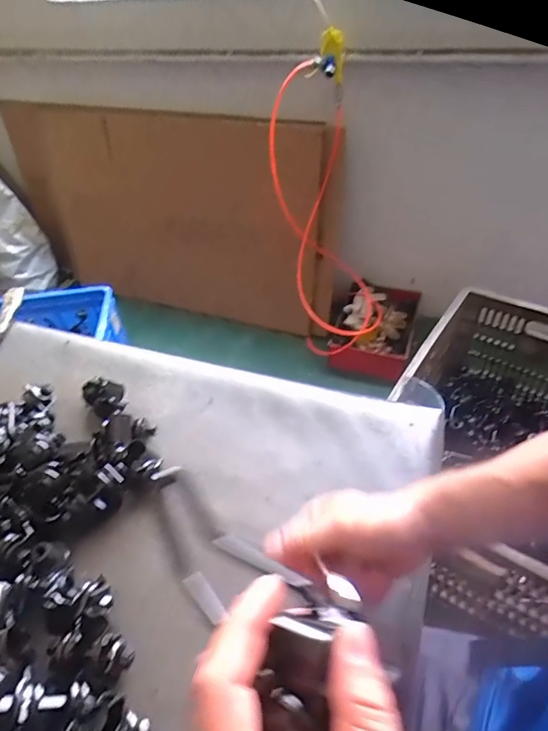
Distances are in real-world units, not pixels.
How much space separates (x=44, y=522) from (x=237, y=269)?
1360mm

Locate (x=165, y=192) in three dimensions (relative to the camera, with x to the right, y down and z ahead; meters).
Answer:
(-0.380, -0.604, 1.585)

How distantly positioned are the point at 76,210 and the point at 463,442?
1712 millimetres

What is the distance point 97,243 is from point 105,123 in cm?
54.5

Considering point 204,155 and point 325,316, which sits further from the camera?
point 325,316

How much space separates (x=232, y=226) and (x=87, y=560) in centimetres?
127.5

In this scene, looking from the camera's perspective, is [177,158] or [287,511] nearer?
[287,511]

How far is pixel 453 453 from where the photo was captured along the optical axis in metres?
1.127

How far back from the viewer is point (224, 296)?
1.839 m

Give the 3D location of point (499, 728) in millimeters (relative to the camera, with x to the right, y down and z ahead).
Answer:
(192, 309, 387)

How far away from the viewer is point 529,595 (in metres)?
0.788

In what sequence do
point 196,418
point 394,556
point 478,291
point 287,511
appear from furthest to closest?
1. point 478,291
2. point 196,418
3. point 287,511
4. point 394,556

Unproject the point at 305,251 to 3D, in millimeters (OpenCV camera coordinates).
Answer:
(106, -376, 1502)

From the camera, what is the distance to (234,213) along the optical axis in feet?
4.856

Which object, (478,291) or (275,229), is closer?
(478,291)

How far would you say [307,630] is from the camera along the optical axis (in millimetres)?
192

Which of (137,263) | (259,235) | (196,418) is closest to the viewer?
(196,418)

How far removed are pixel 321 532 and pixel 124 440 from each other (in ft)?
0.883

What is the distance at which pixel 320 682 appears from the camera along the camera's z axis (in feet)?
0.586

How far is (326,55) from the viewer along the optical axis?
1016mm

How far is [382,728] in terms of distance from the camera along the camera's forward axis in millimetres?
163

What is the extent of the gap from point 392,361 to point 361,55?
967 millimetres

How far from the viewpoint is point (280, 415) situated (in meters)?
0.547
